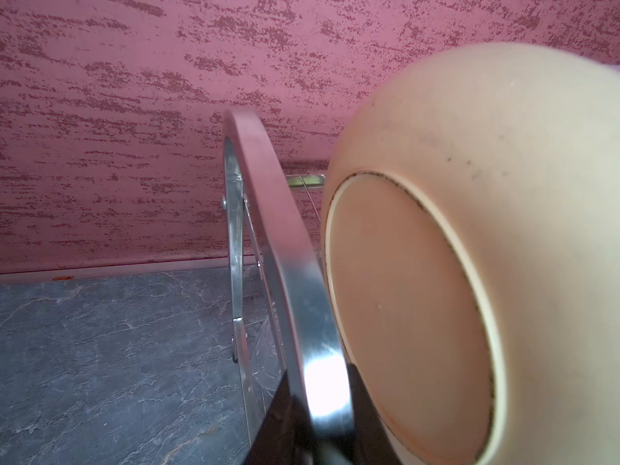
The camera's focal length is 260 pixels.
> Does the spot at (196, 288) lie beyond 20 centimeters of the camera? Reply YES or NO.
YES
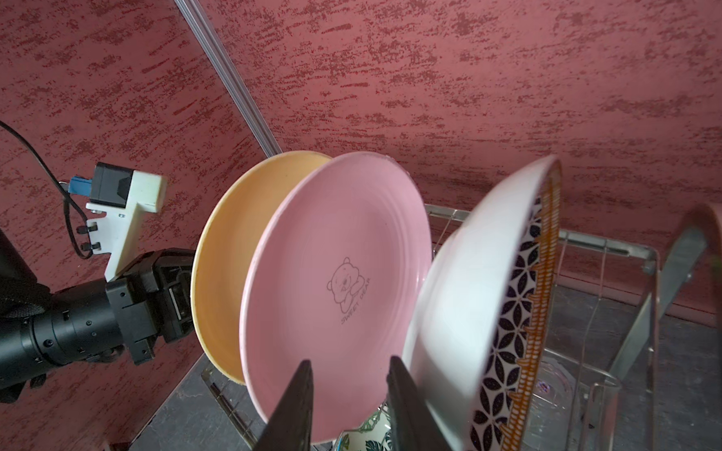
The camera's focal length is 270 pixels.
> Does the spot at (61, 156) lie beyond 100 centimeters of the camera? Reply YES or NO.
NO
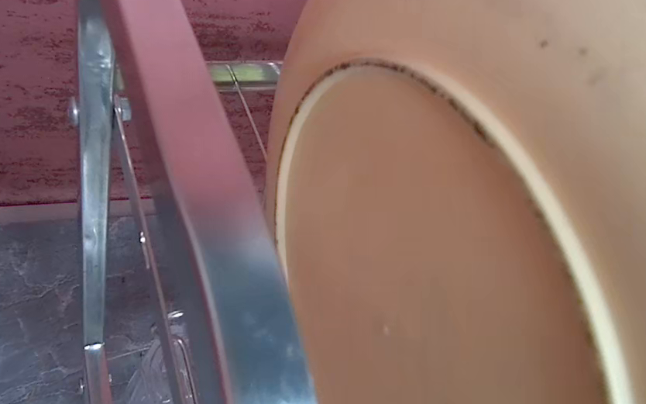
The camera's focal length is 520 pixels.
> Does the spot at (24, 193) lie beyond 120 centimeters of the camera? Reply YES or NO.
NO
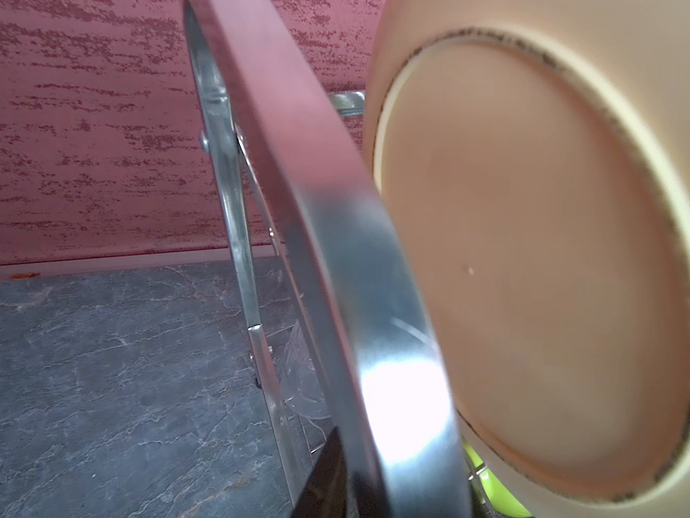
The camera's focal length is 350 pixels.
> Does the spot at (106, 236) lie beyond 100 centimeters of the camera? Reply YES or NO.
NO
